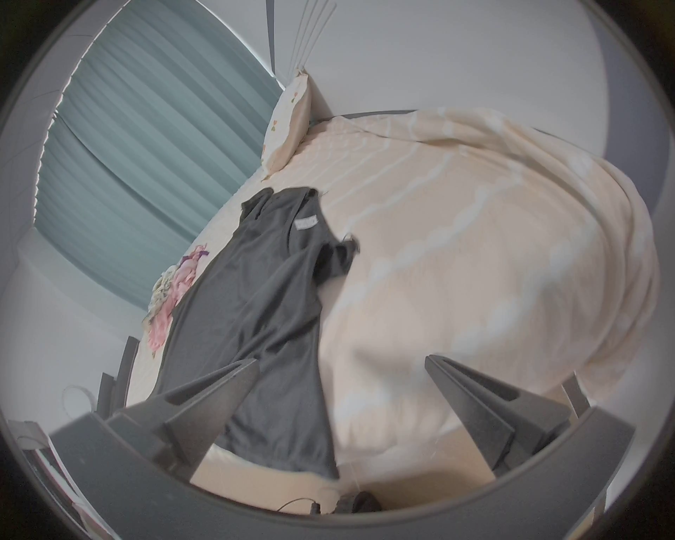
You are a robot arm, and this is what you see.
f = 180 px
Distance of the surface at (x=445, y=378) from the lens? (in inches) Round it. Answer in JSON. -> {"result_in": 3}
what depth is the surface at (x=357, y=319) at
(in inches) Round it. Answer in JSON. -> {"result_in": 5}
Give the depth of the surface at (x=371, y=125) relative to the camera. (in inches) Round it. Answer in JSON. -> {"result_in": 13}
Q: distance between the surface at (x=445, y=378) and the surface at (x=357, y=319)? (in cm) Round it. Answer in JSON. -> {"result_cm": 7}
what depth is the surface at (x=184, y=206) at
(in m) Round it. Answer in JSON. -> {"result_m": 1.33}
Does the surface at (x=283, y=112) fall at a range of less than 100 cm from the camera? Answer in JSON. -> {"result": true}
